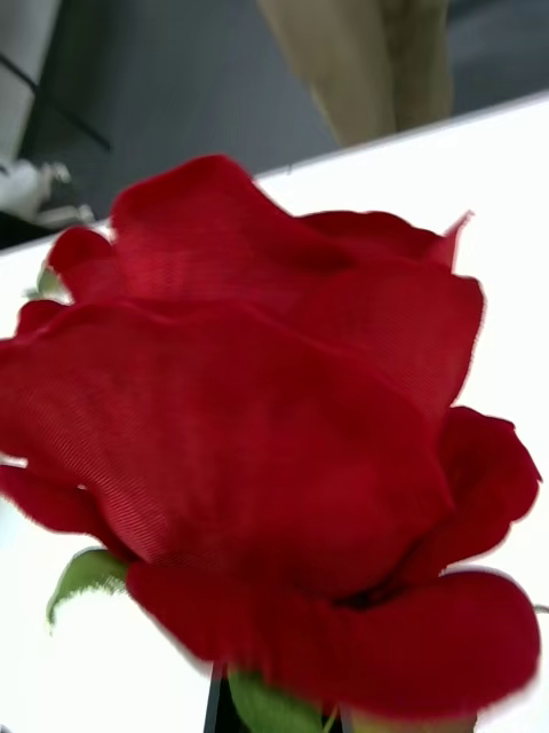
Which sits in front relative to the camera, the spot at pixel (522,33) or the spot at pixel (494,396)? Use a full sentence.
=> In the depth comparison of the spot at pixel (522,33) and the spot at pixel (494,396), the closer one is the spot at pixel (494,396).
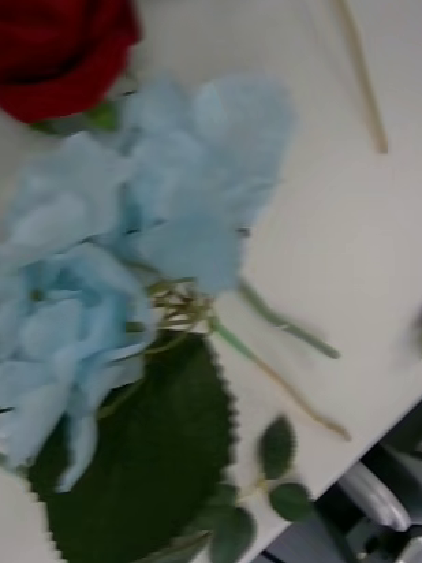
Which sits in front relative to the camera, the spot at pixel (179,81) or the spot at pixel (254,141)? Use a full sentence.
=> In the depth comparison of the spot at pixel (179,81) and the spot at pixel (254,141), the closer one is the spot at pixel (254,141).
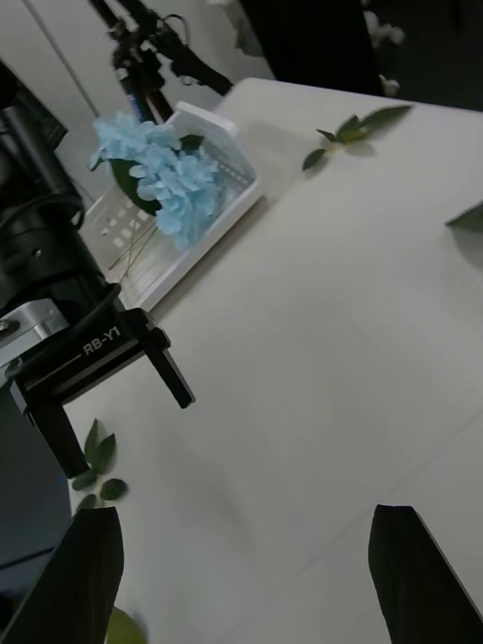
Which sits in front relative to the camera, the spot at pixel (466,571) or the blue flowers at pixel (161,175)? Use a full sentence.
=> In the depth comparison of the spot at pixel (466,571) and the blue flowers at pixel (161,175), the closer one is the spot at pixel (466,571).
